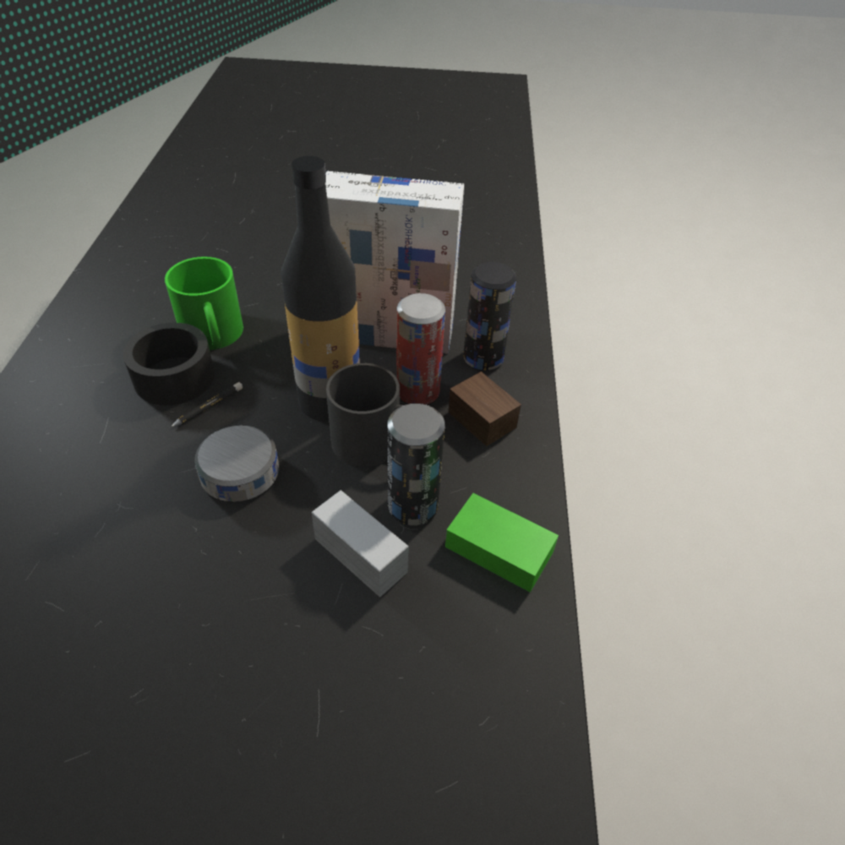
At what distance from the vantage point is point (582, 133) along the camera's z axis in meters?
3.161

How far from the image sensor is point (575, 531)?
5.472 ft

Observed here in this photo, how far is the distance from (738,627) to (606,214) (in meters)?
1.706

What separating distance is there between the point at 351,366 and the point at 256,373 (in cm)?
17.2

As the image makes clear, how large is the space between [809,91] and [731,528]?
2.982 m

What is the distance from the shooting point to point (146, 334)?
0.851 m

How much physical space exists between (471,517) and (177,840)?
0.365m

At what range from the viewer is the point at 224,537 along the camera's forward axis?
71.1 cm

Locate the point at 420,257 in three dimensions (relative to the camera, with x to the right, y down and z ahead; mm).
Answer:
(-2, -193, 814)

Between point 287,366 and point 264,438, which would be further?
point 287,366

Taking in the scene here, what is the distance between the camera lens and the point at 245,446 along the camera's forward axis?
2.460ft

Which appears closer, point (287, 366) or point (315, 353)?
point (315, 353)

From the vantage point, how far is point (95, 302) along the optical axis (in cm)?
96.6

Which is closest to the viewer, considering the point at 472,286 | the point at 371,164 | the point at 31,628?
the point at 31,628

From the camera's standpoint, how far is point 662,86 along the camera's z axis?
3562mm

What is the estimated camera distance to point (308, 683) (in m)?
0.612

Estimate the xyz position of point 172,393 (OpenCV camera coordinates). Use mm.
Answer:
(-295, -34, 824)
